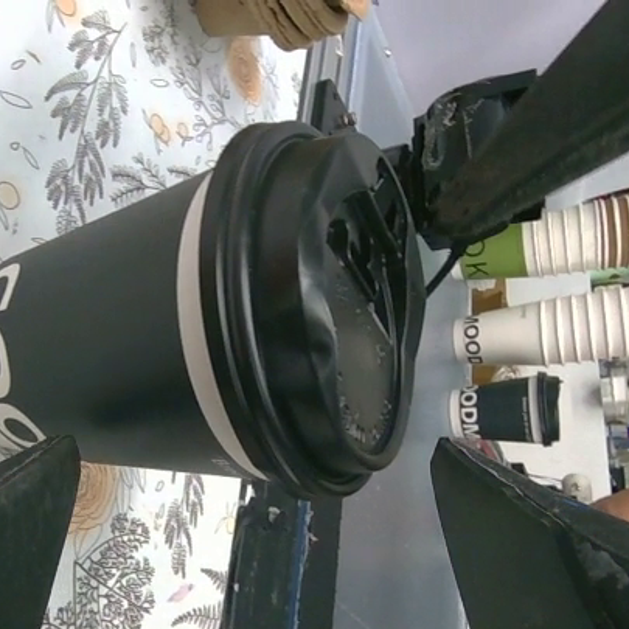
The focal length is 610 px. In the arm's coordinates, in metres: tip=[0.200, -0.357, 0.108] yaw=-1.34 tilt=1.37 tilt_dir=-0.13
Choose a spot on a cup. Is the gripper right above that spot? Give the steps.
Cup: pixel (134, 326)
Where the gripper would land: (255, 452)
Error right in the image ≈ -0.038 m
Error up in the image ≈ 0.020 m
Image right, in the arm's axes = (cos(yaw), sin(yaw)) = (cos(-1.34), sin(-1.34)) = (0.229, -0.973)
Image up, in the arm's axes = (-sin(yaw), cos(yaw)) = (0.973, 0.229)
Move = error right × image right + error up × image up = -0.038 × (0.229, -0.973) + 0.020 × (0.973, 0.229) = (0.011, 0.042) m
New position = tip + move = (0.200, -0.357) + (0.011, 0.042) = (0.211, -0.315) m
Distance to move = √(0.011² + 0.042²) = 0.043 m
Lined up (within 0.02 m)? 0.043 ≥ 0.02, so no
